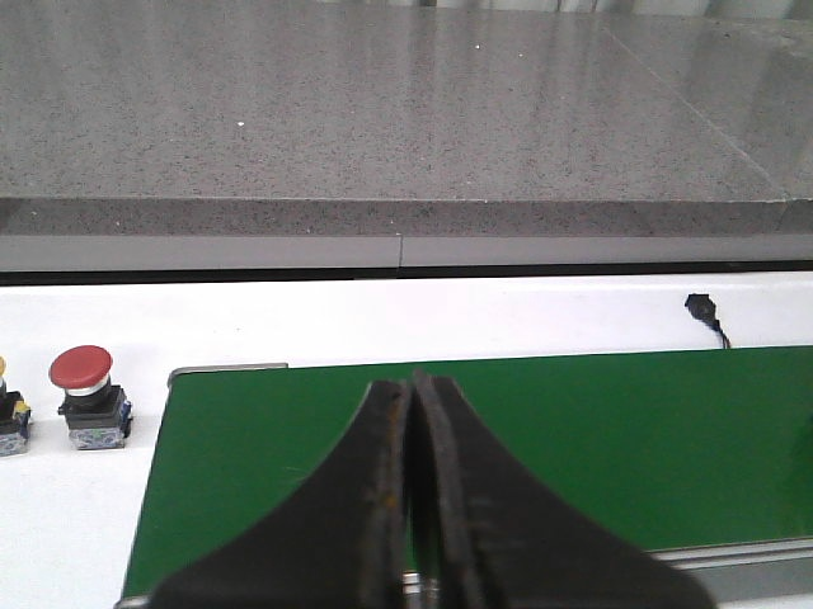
(1) The red button at 80,368 less wide than 23mm? (Y/N)
Solution: N
